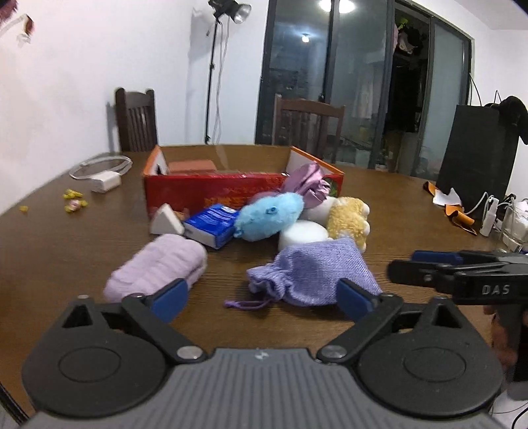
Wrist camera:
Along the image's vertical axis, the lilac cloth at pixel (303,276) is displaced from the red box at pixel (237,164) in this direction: down.
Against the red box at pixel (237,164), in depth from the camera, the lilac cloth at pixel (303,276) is closer.
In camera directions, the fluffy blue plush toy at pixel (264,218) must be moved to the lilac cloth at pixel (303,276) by 4 cm to the right, 5 cm down and 4 cm back.
